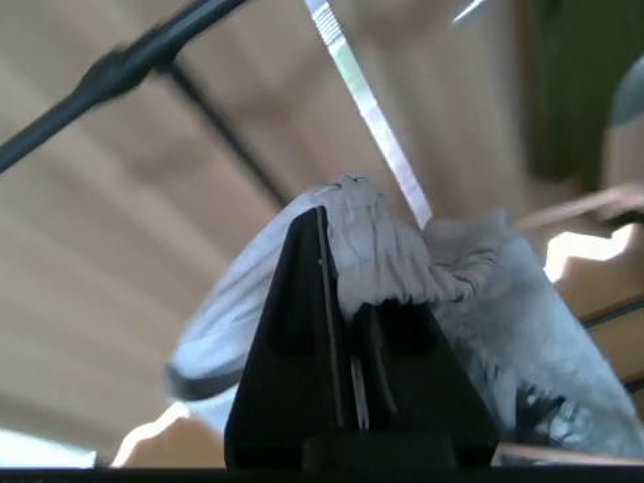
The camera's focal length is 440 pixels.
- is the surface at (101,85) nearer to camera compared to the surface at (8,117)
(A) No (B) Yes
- (B)
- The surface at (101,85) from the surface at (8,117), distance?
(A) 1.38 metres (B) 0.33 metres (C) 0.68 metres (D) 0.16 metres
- (B)
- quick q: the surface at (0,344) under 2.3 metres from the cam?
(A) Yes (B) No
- (A)
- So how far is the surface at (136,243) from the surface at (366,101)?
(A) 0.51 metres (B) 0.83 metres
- (A)
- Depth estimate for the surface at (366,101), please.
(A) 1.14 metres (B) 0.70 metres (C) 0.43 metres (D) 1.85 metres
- (B)
